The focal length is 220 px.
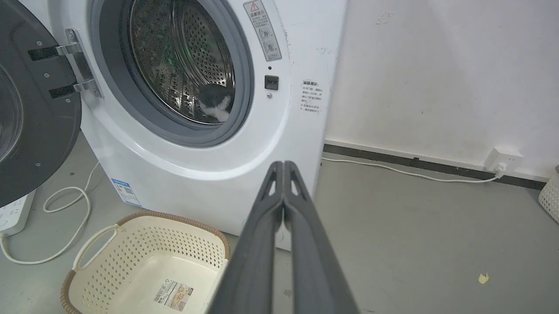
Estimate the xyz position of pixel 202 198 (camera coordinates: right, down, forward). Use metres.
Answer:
(-0.198, 0.113, 0.552)

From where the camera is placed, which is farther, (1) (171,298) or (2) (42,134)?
(1) (171,298)

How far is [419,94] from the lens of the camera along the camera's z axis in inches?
29.87

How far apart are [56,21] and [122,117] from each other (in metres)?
0.210

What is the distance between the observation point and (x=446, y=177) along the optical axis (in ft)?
2.811

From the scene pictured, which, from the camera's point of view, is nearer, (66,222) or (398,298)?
(398,298)

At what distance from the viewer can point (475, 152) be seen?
31.87 inches

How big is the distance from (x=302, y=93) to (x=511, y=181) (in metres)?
1.058

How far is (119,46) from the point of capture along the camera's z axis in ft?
1.433

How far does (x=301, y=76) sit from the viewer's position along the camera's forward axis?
0.307 metres

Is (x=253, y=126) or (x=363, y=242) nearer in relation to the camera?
(x=253, y=126)

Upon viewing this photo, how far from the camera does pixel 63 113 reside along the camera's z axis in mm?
423

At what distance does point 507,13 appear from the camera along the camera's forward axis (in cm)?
56.9

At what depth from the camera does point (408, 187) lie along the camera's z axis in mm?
826

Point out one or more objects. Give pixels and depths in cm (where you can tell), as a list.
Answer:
- looped cord [53,208]
- yellow scrap [483,277]: 55.6 cm
- wall socket [502,159]: 76.6 cm
- gasket [245,87]: 36.0 cm

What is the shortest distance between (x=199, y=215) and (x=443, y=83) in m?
0.902

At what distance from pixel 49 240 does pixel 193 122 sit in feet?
1.988

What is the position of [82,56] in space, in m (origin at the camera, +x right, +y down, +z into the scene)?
(-0.399, -0.201, 0.418)
